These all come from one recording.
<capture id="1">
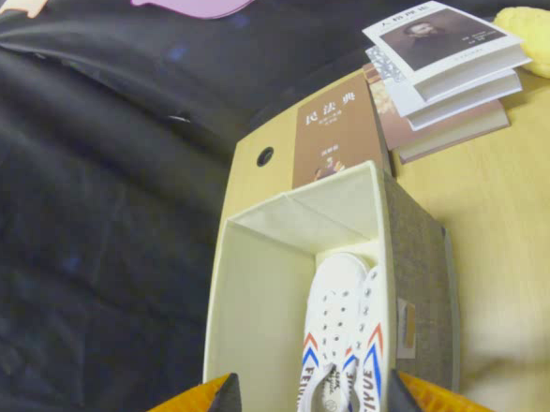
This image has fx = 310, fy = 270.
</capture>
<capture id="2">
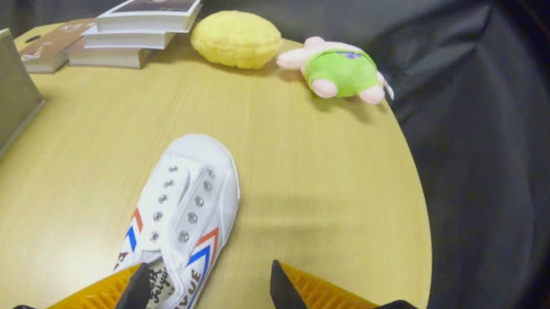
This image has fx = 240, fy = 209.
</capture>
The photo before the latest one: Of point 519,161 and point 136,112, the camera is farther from point 136,112.
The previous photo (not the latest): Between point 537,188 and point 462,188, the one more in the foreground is point 537,188.
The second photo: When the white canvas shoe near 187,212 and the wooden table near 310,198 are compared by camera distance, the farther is the wooden table.
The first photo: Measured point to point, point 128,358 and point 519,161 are 102.5 cm apart.
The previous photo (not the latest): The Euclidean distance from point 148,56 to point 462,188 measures 92.9 cm.
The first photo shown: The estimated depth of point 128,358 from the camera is 74.0 cm.
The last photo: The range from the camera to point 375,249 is 25.8 cm.
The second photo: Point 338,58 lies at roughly 37.2 cm from the camera.
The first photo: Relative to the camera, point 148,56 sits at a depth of 77.8 cm.
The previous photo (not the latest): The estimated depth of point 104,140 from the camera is 92.4 cm.
